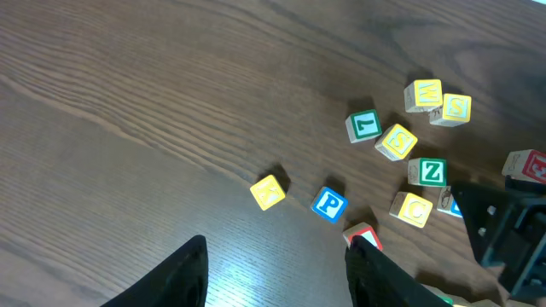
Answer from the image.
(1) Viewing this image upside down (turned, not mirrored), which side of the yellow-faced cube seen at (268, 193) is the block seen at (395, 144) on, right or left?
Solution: Left.
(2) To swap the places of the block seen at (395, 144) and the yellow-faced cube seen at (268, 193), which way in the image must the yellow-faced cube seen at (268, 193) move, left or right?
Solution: Right.
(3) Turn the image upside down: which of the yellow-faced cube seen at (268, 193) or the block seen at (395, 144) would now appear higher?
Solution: The yellow-faced cube.
